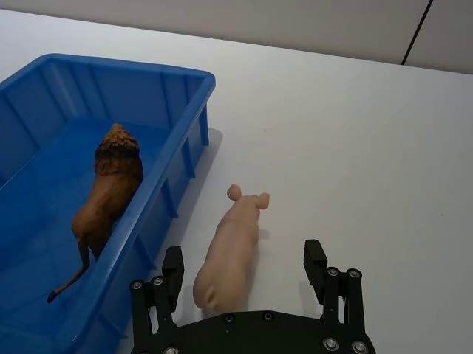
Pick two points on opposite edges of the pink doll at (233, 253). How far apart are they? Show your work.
True size ≈ 3.0 cm
Endpoints: (208, 248), (255, 258)
Size in the image = √((255 − 208)² + (258 − 248)²) = 48 px
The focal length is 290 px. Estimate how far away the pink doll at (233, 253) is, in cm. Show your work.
Distance = focal length × true size ÷ size in the image = 290 × 3.0 ÷ 48 = 18.1 cm
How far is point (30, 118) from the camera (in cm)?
27.0
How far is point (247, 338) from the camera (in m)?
0.10
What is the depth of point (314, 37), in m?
0.44
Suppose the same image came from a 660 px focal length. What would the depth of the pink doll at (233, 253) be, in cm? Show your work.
Distance = focal length × true size ÷ size in the image = 660 × 3.0 ÷ 48 = 41.2 cm
